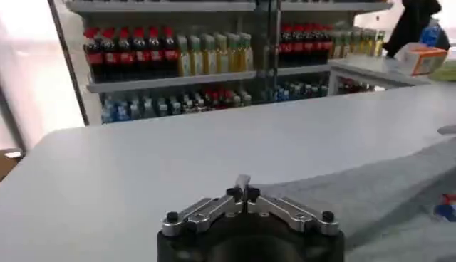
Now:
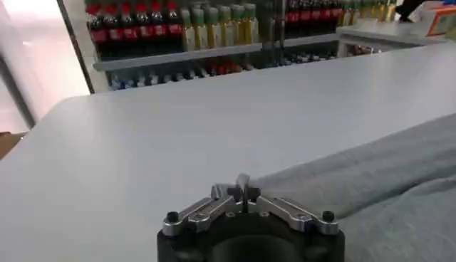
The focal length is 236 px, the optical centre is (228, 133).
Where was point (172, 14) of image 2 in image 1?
[169, 41]
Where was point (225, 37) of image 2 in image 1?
[220, 64]
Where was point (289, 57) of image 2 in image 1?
[282, 84]
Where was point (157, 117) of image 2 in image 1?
[147, 158]
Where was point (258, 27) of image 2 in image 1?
[252, 56]
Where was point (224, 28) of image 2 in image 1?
[219, 56]
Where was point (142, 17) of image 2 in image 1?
[139, 42]
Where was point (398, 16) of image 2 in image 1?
[385, 52]
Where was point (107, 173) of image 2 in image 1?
[89, 228]
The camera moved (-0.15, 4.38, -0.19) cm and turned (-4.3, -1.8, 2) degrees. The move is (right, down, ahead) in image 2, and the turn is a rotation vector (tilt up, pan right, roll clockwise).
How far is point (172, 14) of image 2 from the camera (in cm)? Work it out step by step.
Same point in image 1: (169, 41)
Lens distortion: small
Without the rotation = (169, 41) rotated by (4.3, 1.8, -2) degrees = (171, 23)
Shift in y = 23 − 14 = 9 px, too small to triangulate
Depth by eye ≈ 116.9 cm
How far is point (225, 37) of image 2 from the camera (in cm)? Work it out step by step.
Same point in image 1: (220, 64)
Lens distortion: small
Without the rotation = (220, 64) rotated by (4.3, 1.8, -2) degrees = (225, 45)
Shift in y = 45 − 37 = 8 px, too small to triangulate
Depth by eye ≈ 127.8 cm
